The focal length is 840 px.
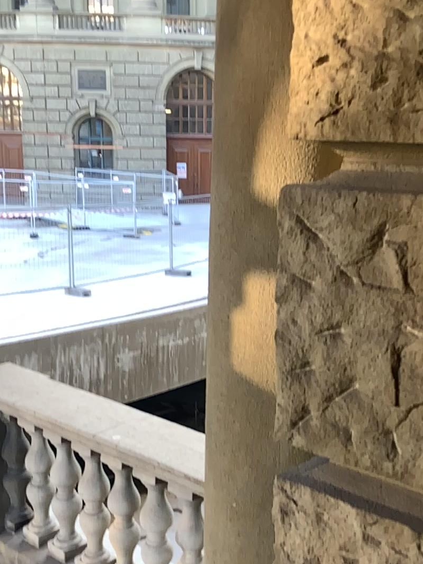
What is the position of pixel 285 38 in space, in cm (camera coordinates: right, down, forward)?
(16, -52, 181)

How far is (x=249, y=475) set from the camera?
2.05 metres

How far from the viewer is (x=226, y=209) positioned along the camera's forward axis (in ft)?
6.53

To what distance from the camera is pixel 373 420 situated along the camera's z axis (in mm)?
1299

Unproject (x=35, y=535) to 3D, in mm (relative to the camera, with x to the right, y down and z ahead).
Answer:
(-895, 1289, 4298)

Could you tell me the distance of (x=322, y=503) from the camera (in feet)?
4.62

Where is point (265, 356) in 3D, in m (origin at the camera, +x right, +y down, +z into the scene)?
(0.13, 0.17, 1.95)

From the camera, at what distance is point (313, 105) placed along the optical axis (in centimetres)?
131

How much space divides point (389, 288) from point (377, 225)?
0.10 m

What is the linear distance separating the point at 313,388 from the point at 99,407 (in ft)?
8.97

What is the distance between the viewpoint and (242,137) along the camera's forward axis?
1.94 m

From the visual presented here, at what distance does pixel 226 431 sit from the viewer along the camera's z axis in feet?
6.80

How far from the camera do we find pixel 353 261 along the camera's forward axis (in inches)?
50.5

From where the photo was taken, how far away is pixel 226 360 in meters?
2.03
